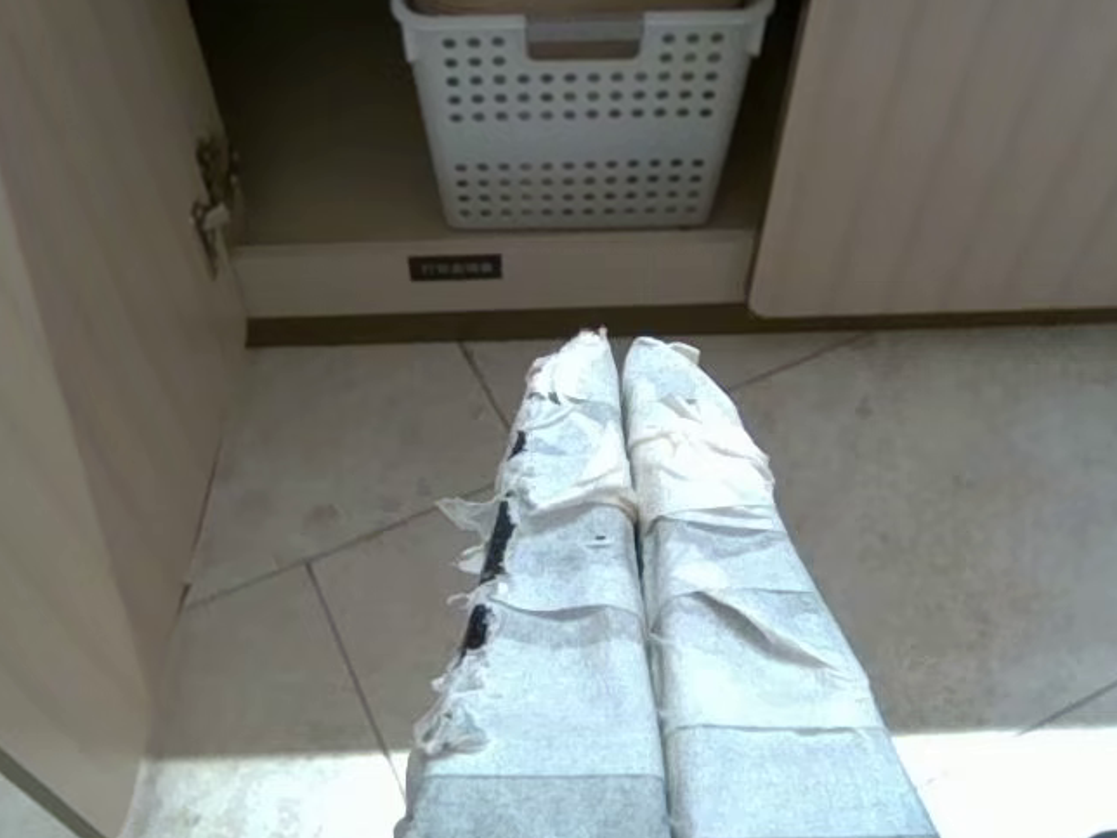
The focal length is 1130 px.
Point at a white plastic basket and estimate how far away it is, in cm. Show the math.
Position in the image: (580, 141)
Opposite edges: (421, 108), (760, 42)
Apparent size = √((760 - 421)² + (108 - 42)²) = 345 px
Physical size ≈ 24.4 cm
Distance = focal length · physical size / apparent size = 1130 · 24.4 / 345 = 79.9 cm
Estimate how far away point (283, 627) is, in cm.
81.0
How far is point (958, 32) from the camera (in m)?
0.69
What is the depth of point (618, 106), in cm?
81.6
